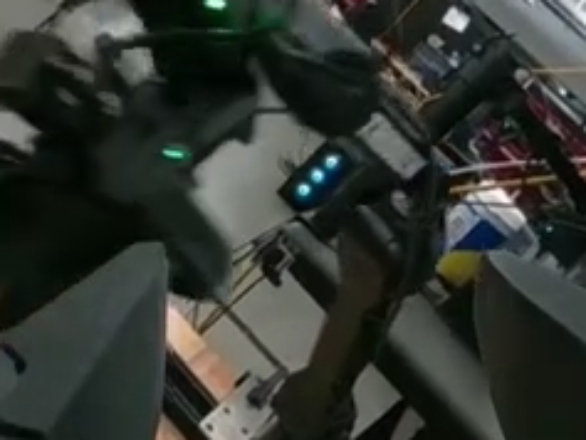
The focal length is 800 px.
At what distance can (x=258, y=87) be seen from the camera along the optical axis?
406 mm

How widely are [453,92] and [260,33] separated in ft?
2.377

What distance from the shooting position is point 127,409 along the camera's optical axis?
0.271 feet

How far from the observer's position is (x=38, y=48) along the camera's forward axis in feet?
1.137

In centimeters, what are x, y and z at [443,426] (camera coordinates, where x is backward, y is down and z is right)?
(-103.9, 25.6, 18.8)

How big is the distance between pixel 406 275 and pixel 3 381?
59.2 cm

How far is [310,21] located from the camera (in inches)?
15.71

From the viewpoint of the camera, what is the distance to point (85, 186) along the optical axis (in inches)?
13.52

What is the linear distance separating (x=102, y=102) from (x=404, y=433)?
0.838 metres

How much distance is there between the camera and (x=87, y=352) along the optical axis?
0.241 feet

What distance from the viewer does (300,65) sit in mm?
399

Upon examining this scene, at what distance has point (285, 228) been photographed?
112.5 cm

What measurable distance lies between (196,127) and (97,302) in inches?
11.67

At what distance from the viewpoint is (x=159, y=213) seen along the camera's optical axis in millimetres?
338

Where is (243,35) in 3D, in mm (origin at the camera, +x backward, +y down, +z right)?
(-375, -88, -24)

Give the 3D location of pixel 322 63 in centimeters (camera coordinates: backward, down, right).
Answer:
(-40.3, -8.0, 1.5)

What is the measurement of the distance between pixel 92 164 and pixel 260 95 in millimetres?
105

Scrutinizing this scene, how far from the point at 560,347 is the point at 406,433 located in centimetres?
104.4
